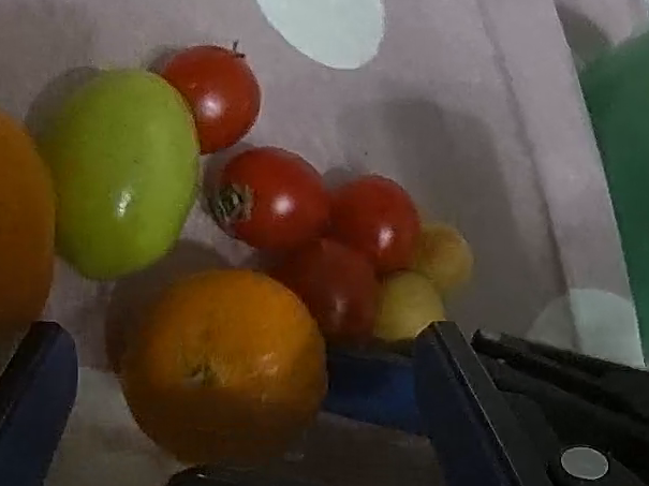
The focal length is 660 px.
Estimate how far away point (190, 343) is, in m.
0.121
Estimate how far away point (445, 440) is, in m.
0.094
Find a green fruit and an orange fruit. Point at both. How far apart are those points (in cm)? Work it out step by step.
Green fruit: pixel (118, 150), depth: about 13.0 cm
Orange fruit: pixel (225, 358), depth: about 11.9 cm
Offset in the image plane: about 4.5 cm
Depth offset = 13.0 - 11.9 = 1.1 cm
Straight-line distance = sqrt(offset in the image plane^2 + depth offset^2) = sqrt(4.5^2 + 1.1^2) = 4.6 cm
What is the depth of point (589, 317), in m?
0.229
